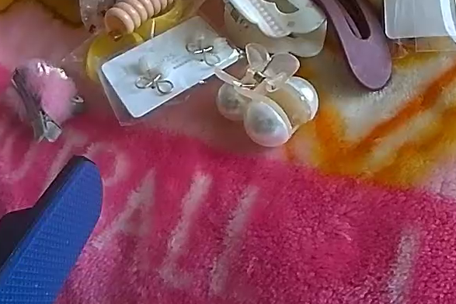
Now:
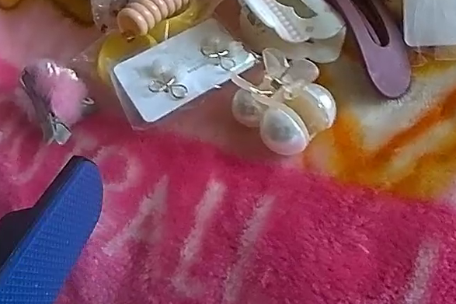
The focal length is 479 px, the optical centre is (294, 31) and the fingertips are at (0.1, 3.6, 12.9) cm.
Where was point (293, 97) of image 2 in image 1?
[275, 90]
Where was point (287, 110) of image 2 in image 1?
[269, 102]
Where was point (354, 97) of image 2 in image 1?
[336, 89]
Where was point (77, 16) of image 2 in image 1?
[66, 18]
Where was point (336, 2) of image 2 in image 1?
out of view
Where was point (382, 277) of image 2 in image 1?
[365, 264]
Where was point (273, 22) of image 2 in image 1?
[255, 17]
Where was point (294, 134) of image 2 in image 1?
[276, 126]
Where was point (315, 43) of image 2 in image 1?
[297, 37]
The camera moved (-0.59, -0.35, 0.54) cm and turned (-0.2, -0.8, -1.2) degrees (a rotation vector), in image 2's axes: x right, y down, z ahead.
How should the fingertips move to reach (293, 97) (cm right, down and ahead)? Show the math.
In image 1: (275, 90)
Lens distortion: small
Corrected for the turn = (275, 90) rotated by (0.2, 0.8, 1.2) degrees = (280, 88)
Shift in x = 280 - 293 = -13 px
Pixels from centre = 280 - 294 = -14 px
Depth = (focal length * move right - pixels from centre * move ahead) / shift = (479 * (-0.59) - (-14) * 0.54) / (-13) = (-282.61 - (-7.56)) / (-13) = -275.05 / (-13) = 21.2 cm
Right of the camera = (x - centre x) * depth / focal length = (293 - 294) * 21.2 / 479 = 0.0 cm
Down from the camera = (y - centre y) * depth / focal length = (97 - 31) * 21.2 / 479 = 2.9 cm
Offset = (right, down, depth) - fingertips = (0.0, 2.9, 21.2) - (0.1, 3.6, 12.9) = (-0.1, -0.7, 8.3) cm
Would closing now pinch that exact spot? no
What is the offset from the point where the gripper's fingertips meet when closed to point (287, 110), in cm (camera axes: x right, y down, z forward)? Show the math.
In image 1: (269, 102)
Lens distortion: small
Corrected for the turn = (269, 102) rotated by (0.2, 0.8, 1.2) degrees = (274, 100)
Shift in x = 274 - 287 = -13 px
Pixels from centre = 274 - 294 = -20 px
Depth = (focal length * move right - pixels from centre * move ahead) / shift = (479 * (-0.59) - (-20) * 0.54) / (-13) = (-282.61 - (-10.8)) / (-13) = -271.81 / (-13) = 20.9 cm
Right of the camera = (x - centre x) * depth / focal length = (287 - 294) * 20.9 / 479 = -0.3 cm
Down from the camera = (y - centre y) * depth / focal length = (110 - 31) * 20.9 / 479 = 3.4 cm
Offset = (right, down, depth) - fingertips = (-0.3, 3.4, 20.9) - (0.1, 3.6, 12.9) = (-0.4, -0.2, 8.0) cm
Would closing now pinch that exact spot? no
